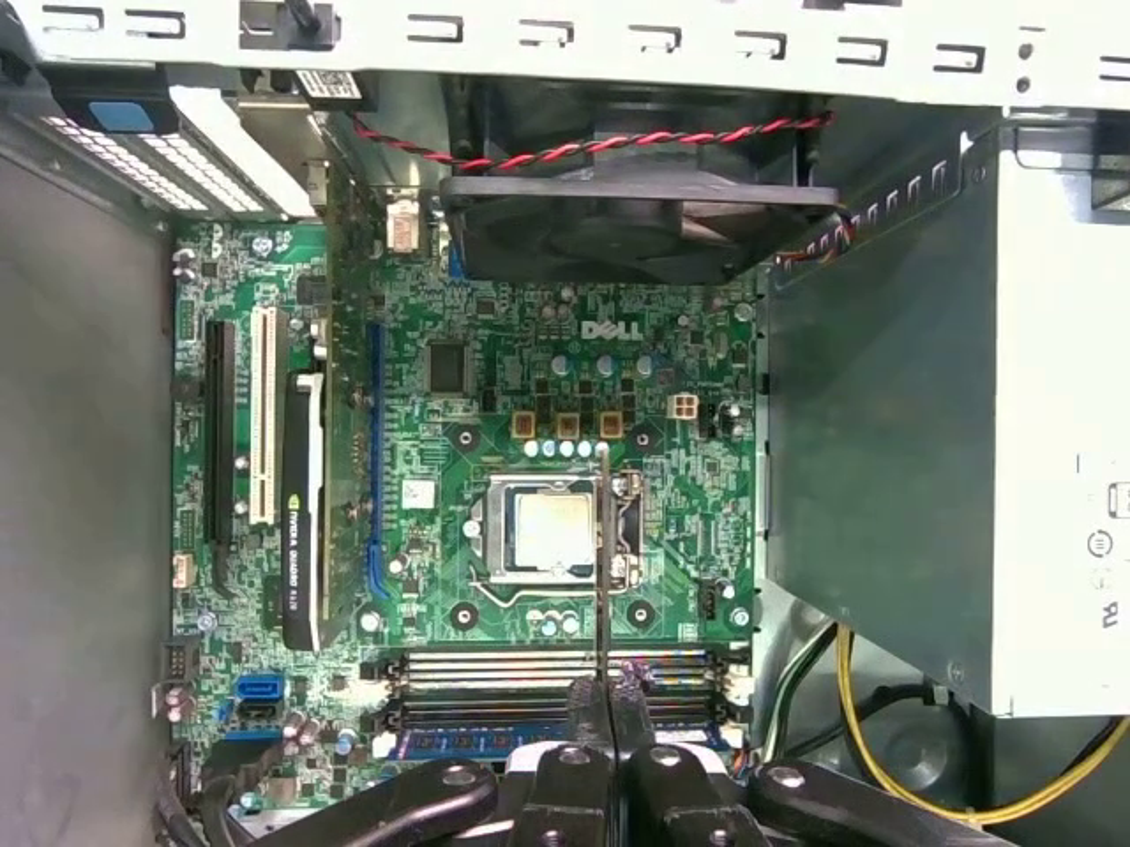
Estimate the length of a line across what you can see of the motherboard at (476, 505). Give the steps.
Actual size ≈ 24.1 cm
Edge pixels: (174, 491), (751, 519)
Size in the image = sqrt((751 - 174)^2 + (519 - 491)^2) = 578 px
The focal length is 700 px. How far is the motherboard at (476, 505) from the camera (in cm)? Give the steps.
Depth = focal length * actual size / size in the image = 700 * 24.1 / 578 = 29.2 cm
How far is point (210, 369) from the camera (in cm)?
27.7
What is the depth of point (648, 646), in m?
0.299
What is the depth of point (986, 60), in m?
0.147
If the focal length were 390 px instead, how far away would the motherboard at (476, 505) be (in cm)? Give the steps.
Depth = focal length * actual size / size in the image = 390 * 24.1 / 578 = 16.3 cm
